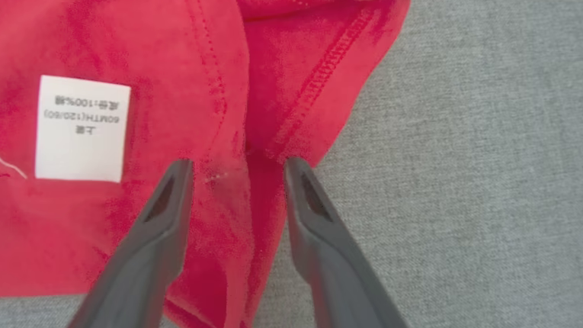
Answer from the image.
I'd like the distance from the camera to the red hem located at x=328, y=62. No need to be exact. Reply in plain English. 15 cm or so.
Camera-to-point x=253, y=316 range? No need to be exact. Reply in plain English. Approximately 14 cm.
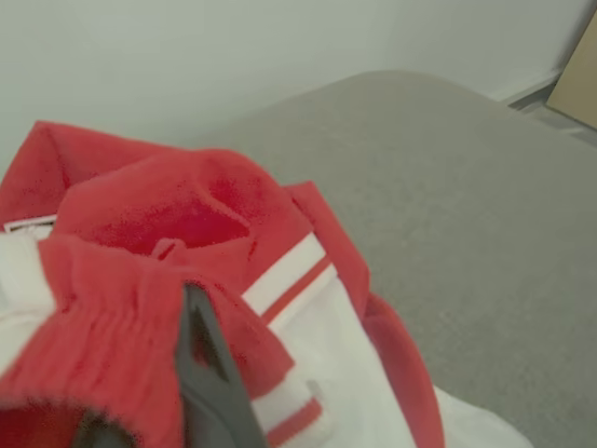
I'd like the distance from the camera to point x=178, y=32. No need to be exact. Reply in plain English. 51 cm or so.
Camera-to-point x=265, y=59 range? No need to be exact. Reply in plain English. Approximately 62 cm.
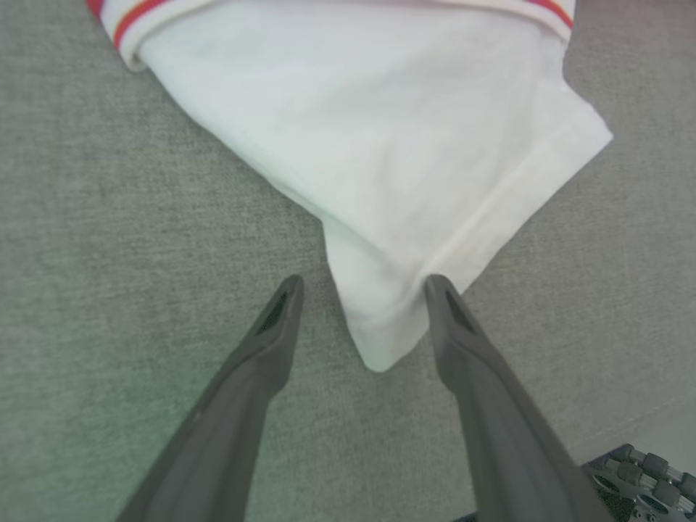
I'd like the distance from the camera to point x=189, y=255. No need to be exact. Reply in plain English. 10 cm or so.
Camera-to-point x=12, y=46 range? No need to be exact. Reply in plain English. Approximately 9 cm.
